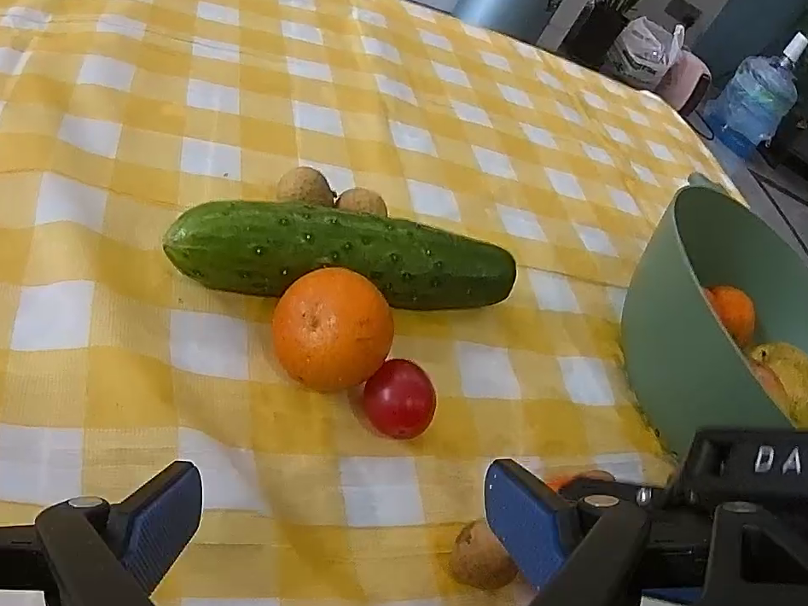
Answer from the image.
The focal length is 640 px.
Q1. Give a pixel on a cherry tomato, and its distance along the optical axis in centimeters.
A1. (399, 397), 22.5 cm

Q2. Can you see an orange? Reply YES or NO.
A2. YES

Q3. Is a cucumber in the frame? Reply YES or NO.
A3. YES

